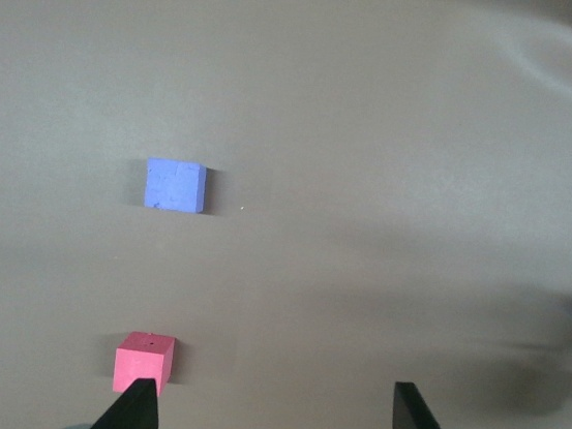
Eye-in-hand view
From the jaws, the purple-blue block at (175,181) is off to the left as seen in the photo.
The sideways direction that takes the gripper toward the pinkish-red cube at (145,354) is left.
